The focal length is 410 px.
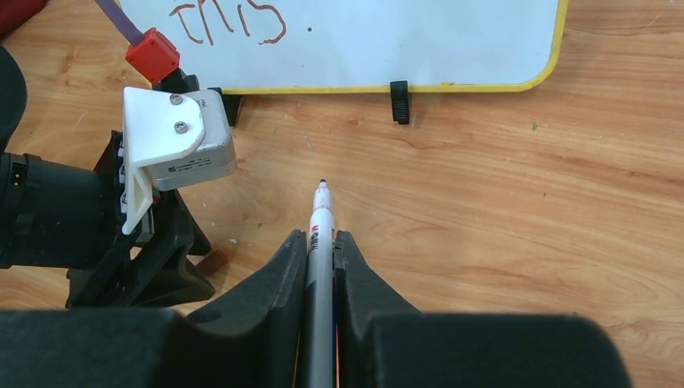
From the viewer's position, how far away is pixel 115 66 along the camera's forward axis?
447mm

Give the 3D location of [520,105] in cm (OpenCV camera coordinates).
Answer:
(13.8, -6.9, 31.6)

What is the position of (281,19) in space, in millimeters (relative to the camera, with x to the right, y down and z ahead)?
(-46, -133, 309)

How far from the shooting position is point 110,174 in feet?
0.760

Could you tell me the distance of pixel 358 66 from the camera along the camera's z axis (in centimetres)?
31.3

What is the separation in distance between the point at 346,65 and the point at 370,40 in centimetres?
2.7

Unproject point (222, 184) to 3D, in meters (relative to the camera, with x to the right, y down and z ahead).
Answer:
(-0.105, -0.008, 0.358)

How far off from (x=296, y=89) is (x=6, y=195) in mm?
210

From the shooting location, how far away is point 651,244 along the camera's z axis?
26.1 centimetres

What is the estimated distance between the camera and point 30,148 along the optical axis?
1.428 feet

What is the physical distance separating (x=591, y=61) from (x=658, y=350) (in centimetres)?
20.7

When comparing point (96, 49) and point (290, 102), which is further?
point (96, 49)

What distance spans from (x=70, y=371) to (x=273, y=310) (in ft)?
0.162

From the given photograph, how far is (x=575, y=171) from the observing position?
28.9cm

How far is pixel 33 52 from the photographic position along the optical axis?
49.3cm

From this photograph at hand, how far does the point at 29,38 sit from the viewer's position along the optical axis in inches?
19.92

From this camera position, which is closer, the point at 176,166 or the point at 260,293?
the point at 260,293

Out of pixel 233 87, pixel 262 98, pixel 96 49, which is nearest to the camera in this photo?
pixel 233 87

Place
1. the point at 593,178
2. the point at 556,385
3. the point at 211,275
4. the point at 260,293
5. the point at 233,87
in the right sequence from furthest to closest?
the point at 233,87
the point at 211,275
the point at 593,178
the point at 260,293
the point at 556,385

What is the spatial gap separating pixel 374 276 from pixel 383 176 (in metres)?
0.227

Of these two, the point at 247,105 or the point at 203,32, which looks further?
the point at 247,105

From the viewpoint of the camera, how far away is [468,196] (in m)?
0.301

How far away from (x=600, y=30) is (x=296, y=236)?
1.051 feet
